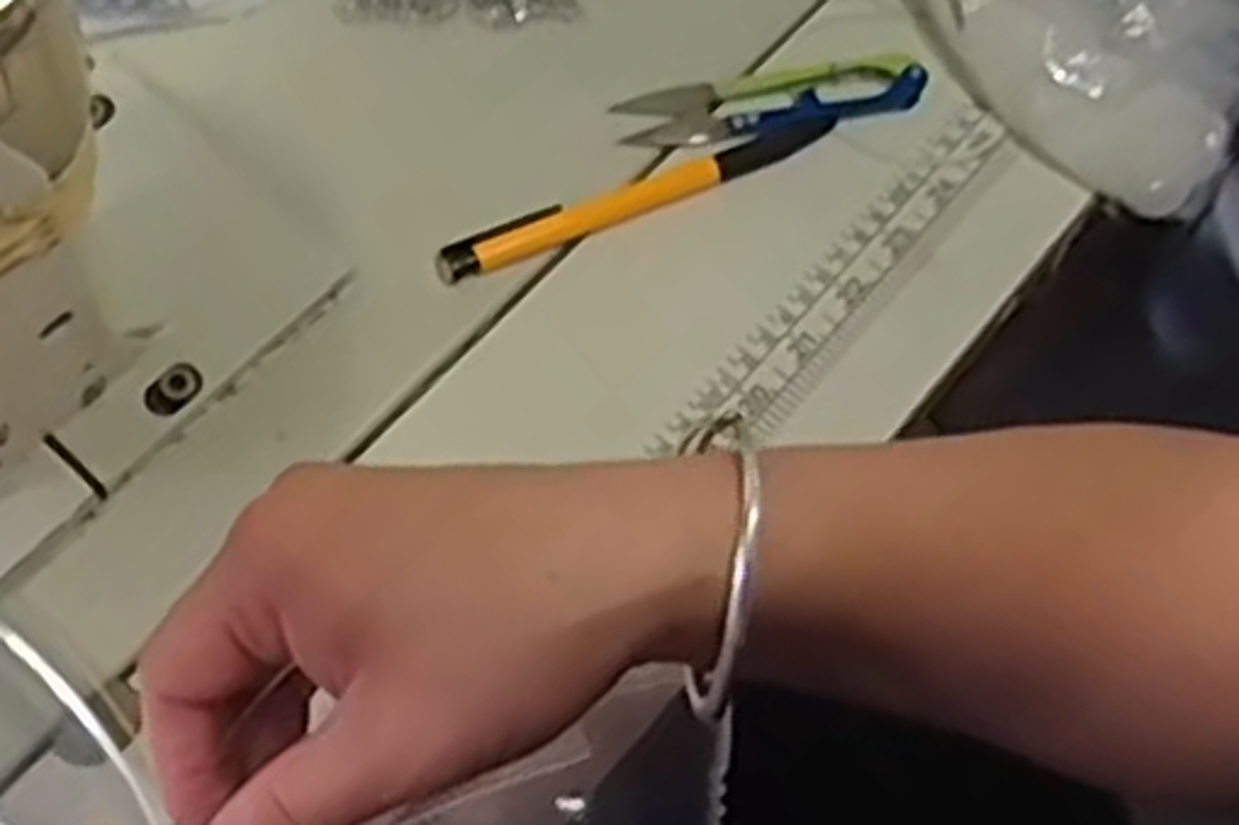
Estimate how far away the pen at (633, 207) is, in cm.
48.2
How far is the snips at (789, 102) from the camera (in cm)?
49.9
